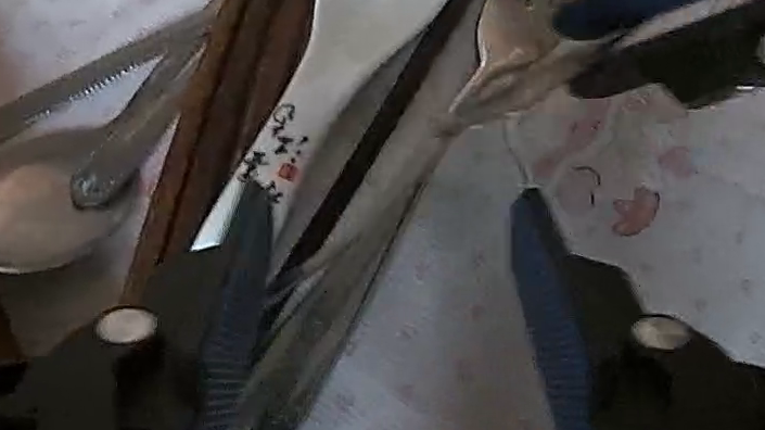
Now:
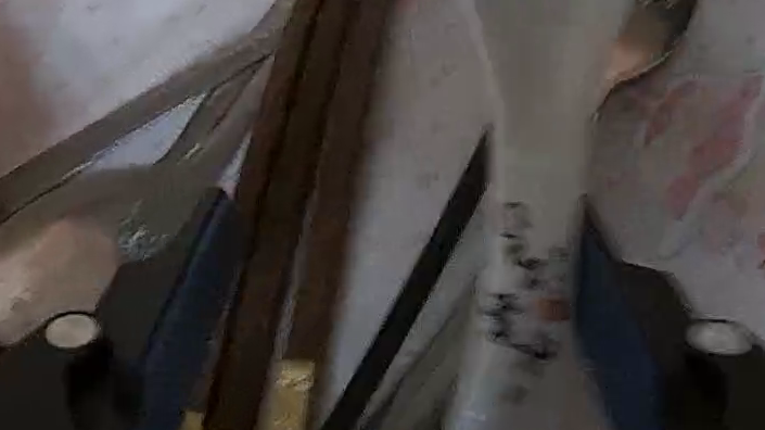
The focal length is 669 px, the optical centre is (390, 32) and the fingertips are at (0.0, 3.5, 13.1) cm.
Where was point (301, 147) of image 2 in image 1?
[226, 113]
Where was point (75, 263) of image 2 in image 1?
[39, 203]
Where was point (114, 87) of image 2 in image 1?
[70, 61]
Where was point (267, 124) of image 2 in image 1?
[199, 95]
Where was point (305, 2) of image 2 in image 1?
[234, 0]
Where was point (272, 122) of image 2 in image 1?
[203, 94]
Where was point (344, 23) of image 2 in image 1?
[268, 18]
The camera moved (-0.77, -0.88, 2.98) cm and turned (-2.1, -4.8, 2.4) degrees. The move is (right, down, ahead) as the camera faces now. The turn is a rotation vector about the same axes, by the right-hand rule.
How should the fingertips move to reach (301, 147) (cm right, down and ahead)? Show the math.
In image 1: (226, 113)
Lens distortion: small
With the camera's turn undone = (226, 113) rotated by (2.1, 4.8, -2.4) degrees = (288, 93)
Disparity in y = 93 - 147 = -54 px
Pixels from centre = 93 - 32 = 61 px
Depth = (focal length * move down - pixels from centre * move ahead) / disparity = (669 * (-0.88) - 61 * 2.98) / (-54) = (-588.72 - 181.78) / (-54) = -770.5 / (-54) = 14.3 cm
Right of the camera = (x - centre x) * depth / focal length = (301 - 390) * 14.3 / 669 = -1.9 cm
Down from the camera = (y - centre y) * depth / focal length = (147 - 32) * 14.3 / 669 = 2.5 cm
Offset = (right, down, depth) - fingertips = (-1.9, 2.5, 14.3) - (0.0, 3.5, 13.1) = (-1.9, -1.0, 1.2) cm
Between the fingers? maybe
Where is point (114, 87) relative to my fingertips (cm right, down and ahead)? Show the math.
In image 1: (70, 61)
Lens distortion: noticeable, but triangulation still works here
With the camera's turn undone = (70, 61) rotated by (2.1, 4.8, -2.4) degrees = (138, 48)
Disparity in y = 48 - 87 = -39 px
Pixels from centre = 48 - 32 = 16 px
Depth = (focal length * move down - pixels from centre * move ahead) / disparity = (669 * (-0.88) - 16 * 2.98) / (-39) = (-588.72 - 47.68) / (-39) = -636.4 / (-39) = 16.3 cm
Right of the camera: about -7.2 cm
Down from the camera: about 1.4 cm
Offset = (right, down, depth) - fingertips = (-7.2, 1.4, 16.3) - (0.0, 3.5, 13.1) = (-7.2, -2.1, 3.2) cm
Between the fingers? no
